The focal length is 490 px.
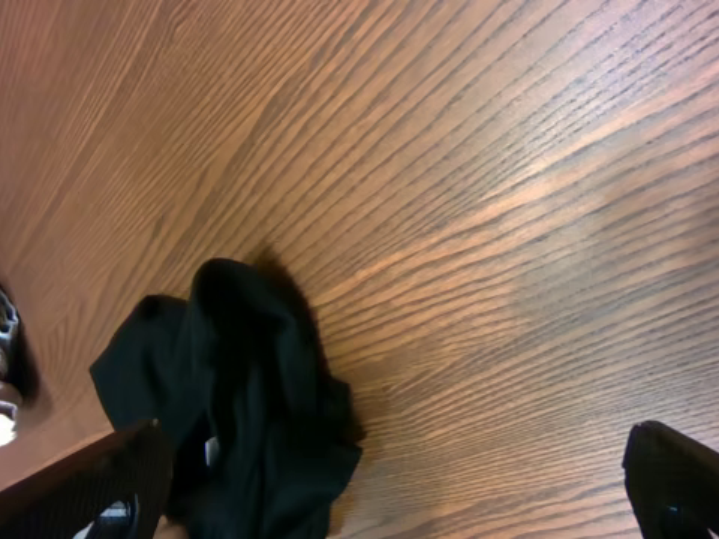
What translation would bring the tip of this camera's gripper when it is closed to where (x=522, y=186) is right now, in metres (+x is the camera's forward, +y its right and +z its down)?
(0.136, 0.072, -0.075)

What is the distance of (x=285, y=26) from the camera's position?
281mm

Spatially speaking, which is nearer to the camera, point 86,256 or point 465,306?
point 465,306

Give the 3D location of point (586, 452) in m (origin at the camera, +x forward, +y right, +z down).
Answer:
(0.250, 0.121, 0.098)

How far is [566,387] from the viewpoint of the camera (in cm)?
24.6

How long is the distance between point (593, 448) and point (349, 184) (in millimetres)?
198

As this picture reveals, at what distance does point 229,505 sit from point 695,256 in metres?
0.317

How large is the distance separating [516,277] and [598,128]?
0.081m

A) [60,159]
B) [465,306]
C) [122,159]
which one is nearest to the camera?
[465,306]

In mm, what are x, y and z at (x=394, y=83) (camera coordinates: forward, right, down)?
(253, 19, -98)

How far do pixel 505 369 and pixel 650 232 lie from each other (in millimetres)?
104

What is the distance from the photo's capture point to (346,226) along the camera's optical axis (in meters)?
0.297

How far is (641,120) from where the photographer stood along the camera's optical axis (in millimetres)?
194

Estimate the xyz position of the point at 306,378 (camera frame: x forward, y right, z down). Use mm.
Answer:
(327, -35, 72)

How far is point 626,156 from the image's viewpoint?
201 millimetres

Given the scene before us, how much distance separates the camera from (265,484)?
32.9 cm

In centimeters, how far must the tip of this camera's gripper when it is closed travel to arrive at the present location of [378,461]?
26.5

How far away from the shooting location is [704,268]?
195 millimetres

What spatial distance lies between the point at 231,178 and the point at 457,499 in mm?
262

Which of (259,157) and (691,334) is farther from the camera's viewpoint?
(259,157)

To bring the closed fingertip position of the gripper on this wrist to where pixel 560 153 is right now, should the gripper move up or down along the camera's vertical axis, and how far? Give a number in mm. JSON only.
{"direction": "up", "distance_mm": 88}

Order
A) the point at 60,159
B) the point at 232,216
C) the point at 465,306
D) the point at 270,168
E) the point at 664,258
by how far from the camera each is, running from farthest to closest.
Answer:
the point at 60,159 → the point at 232,216 → the point at 270,168 → the point at 465,306 → the point at 664,258

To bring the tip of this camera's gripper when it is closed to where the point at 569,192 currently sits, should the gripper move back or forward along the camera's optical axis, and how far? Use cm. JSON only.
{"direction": "forward", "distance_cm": 12.4}

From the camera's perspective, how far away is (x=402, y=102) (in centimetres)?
25.4

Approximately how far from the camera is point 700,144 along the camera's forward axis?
185 mm

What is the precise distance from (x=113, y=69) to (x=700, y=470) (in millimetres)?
430

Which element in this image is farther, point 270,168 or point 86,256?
point 86,256
